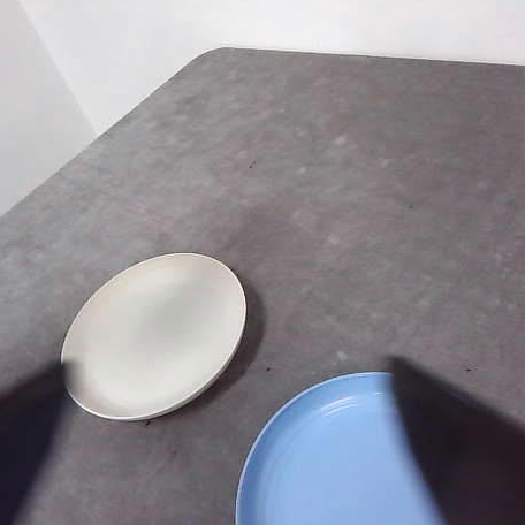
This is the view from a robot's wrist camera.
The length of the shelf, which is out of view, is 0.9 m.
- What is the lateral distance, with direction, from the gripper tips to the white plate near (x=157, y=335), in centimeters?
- Left 7.6cm.
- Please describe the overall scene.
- The image shows a grey, mottled tabletop with a rounded corner, set against white walls. An off-white plate and a partly visible light blue plate rest on the surface. Dark, blurred gripper fingers intrude at the lower left and lower right edges.
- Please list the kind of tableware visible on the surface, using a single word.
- Plates
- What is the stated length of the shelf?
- The stated length of the shelf is 0.9 m.
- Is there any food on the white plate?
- No, it is empty.
